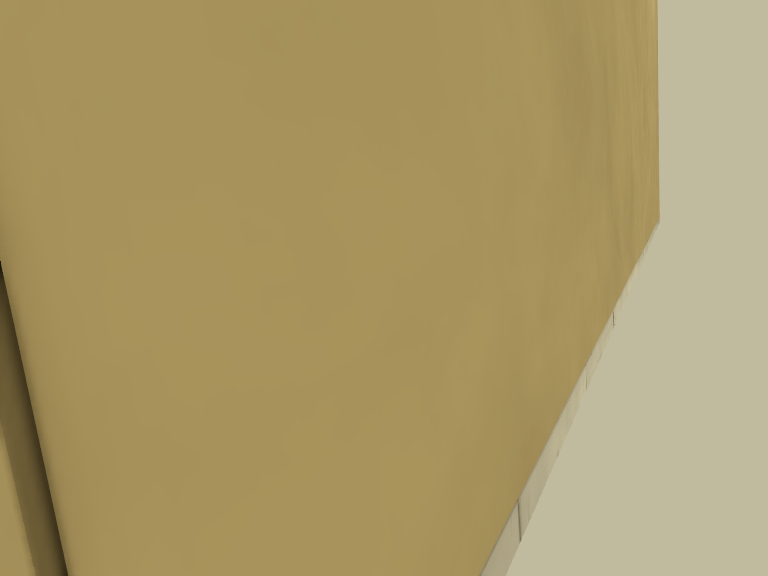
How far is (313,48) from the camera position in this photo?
0.597 ft

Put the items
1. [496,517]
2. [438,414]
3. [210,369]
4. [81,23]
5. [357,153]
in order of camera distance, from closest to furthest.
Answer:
[81,23]
[210,369]
[357,153]
[438,414]
[496,517]

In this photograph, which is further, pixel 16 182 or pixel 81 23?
pixel 16 182

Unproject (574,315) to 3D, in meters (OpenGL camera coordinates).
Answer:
(0.245, -0.035, -0.639)

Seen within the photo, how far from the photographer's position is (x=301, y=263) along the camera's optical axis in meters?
0.18

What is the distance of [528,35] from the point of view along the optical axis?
0.45m

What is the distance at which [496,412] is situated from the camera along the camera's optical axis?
1.192ft

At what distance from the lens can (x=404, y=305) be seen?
0.793 feet

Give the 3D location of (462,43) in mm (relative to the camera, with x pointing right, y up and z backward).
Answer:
(49, 152, -309)

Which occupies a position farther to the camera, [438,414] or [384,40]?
[438,414]

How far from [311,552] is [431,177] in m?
0.19

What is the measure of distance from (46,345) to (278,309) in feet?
0.23

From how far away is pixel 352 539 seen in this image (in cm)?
20.2

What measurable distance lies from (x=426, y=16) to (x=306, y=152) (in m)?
0.14

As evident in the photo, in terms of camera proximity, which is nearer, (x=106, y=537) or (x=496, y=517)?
(x=106, y=537)

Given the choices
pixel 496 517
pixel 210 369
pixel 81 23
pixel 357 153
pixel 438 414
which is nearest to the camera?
pixel 81 23

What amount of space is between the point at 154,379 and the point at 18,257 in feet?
0.21

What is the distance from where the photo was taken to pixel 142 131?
12.4 cm

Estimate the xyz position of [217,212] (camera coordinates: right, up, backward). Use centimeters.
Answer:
(-4.8, 2.2, -14.4)

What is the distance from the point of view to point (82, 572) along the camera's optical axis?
16.7 cm

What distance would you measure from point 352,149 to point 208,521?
0.14 m

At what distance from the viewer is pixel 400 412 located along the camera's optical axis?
0.780 ft

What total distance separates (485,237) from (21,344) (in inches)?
10.55
